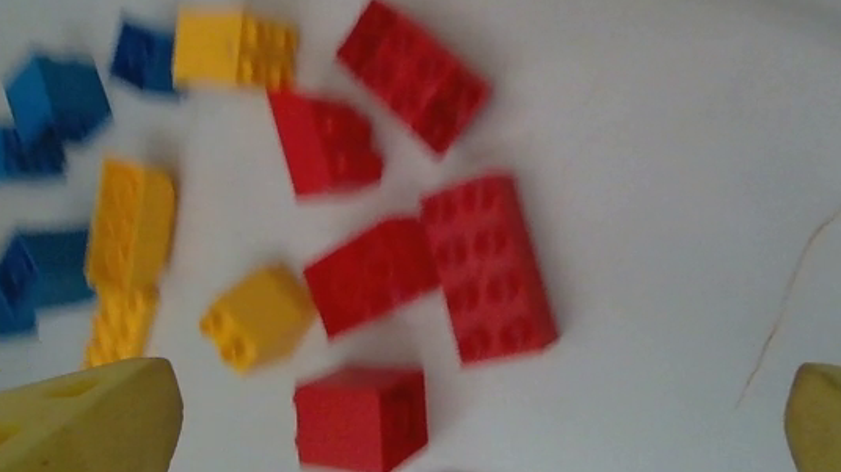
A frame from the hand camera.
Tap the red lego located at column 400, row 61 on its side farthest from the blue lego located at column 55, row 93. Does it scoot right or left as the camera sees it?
left
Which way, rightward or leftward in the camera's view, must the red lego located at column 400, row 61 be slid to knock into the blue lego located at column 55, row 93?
leftward
